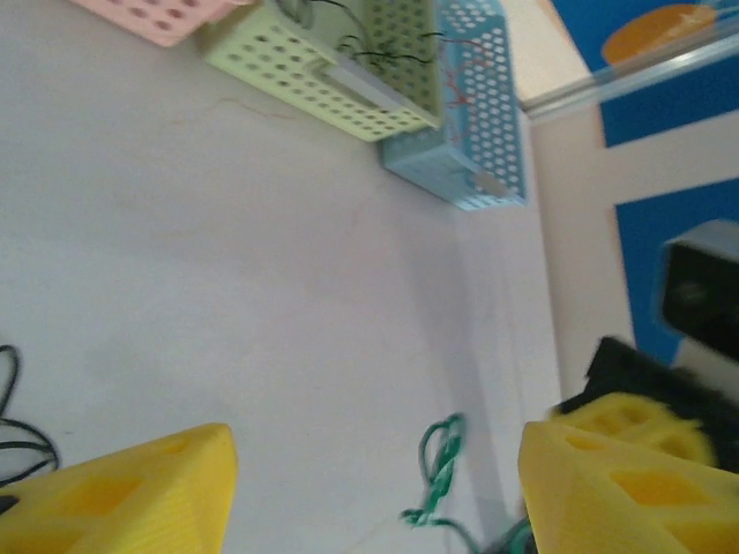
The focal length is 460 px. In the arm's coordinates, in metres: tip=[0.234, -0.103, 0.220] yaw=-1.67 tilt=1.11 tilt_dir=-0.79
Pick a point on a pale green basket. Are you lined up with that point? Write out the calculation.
Pale green basket: pixel (258, 45)
Spot straight below the gripper: (41, 433)
Gap right in the picture ~ 0.061 m
Gap up in the picture ~ 0.243 m
Picture right, in the arm's axes = (cos(yaw), sin(yaw)) = (cos(-1.67), sin(-1.67)) = (-0.099, -0.995)
Picture up, in the arm's axes = (-sin(yaw), cos(yaw)) = (0.995, -0.099)
Move = gap right * picture right + gap up * picture up = 0.061 * (-0.099, -0.995) + 0.243 * (0.995, -0.099) = (0.236, -0.085) m
Goal = tip + move = (0.234, -0.103) + (0.236, -0.085) = (0.470, -0.188) m
Length of the move = sqrt(0.236**2 + (-0.085)**2) = 0.251 m
Lined up (within 0.02 m)? 0.251 >= 0.02, so no
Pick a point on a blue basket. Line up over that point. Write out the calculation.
Blue basket: pixel (468, 162)
Spot straight below the gripper: (41, 433)
Gap right in the picture ~ 0.287 m
Gap up in the picture ~ 0.248 m
Picture right, in the arm's axes = (cos(yaw), sin(yaw)) = (cos(-1.67), sin(-1.67)) = (-0.099, -0.995)
Picture up, in the arm's axes = (-sin(yaw), cos(yaw)) = (0.995, -0.099)
Move = gap right * picture right + gap up * picture up = 0.287 * (-0.099, -0.995) + 0.248 * (0.995, -0.099) = (0.218, -0.310) m
Goal = tip + move = (0.234, -0.103) + (0.218, -0.310) = (0.452, -0.413) m
Length of the move = sqrt(0.218**2 + (-0.310)**2) = 0.379 m
Lined up already (within 0.02 m)? 0.379 >= 0.02, so no
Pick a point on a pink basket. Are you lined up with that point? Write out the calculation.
Pink basket: pixel (163, 22)
Spot straight below the gripper: (41, 433)
Gap right in the picture ~ 0.008 m
Gap up in the picture ~ 0.233 m
Picture right, in the arm's axes = (cos(yaw), sin(yaw)) = (cos(-1.67), sin(-1.67)) = (-0.099, -0.995)
Picture up, in the arm's axes = (-sin(yaw), cos(yaw)) = (0.995, -0.099)
Move = gap right * picture right + gap up * picture up = 0.008 * (-0.099, -0.995) + 0.233 * (0.995, -0.099) = (0.231, -0.031) m
Goal = tip + move = (0.234, -0.103) + (0.231, -0.031) = (0.465, -0.134) m
Length of the move = sqrt(0.231**2 + (-0.031)**2) = 0.233 m
Lined up (within 0.02 m)? 0.233 >= 0.02, so no
